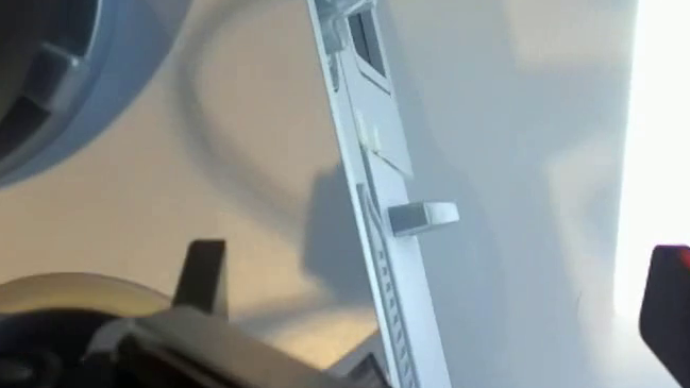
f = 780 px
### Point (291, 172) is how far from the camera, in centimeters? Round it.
About 24cm.

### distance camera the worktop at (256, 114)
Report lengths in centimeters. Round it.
Roughly 24cm from the viewpoint.

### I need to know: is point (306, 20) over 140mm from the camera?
yes

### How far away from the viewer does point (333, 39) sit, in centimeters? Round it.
I'd say 26cm.

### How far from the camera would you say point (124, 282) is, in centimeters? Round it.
25cm from the camera.

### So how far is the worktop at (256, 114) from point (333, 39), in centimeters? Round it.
Roughly 4cm in a straight line.

